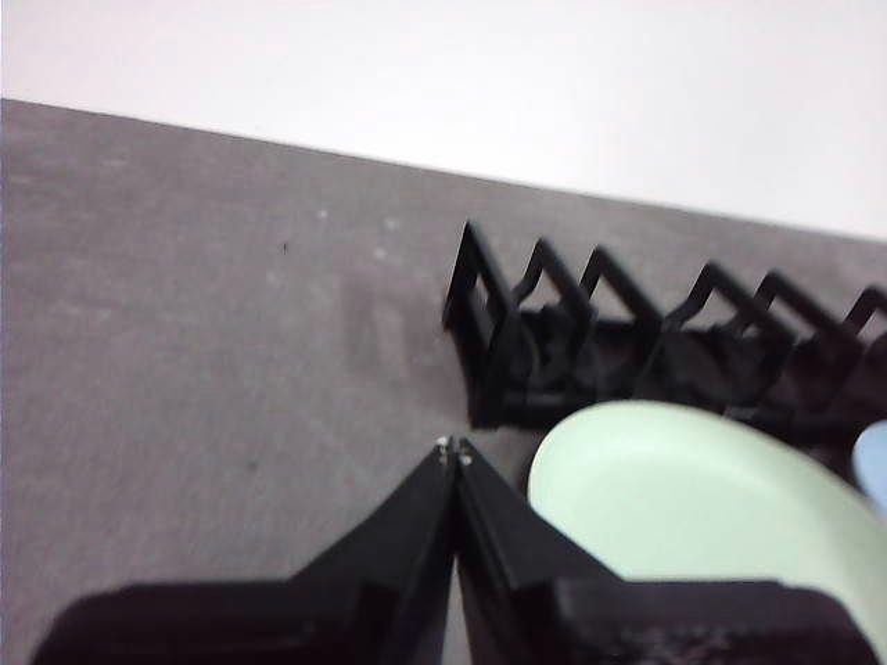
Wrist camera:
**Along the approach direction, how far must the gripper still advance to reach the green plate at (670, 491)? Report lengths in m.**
0.182 m

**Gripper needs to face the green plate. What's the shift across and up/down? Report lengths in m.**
right by 0.120 m, then down by 0.133 m

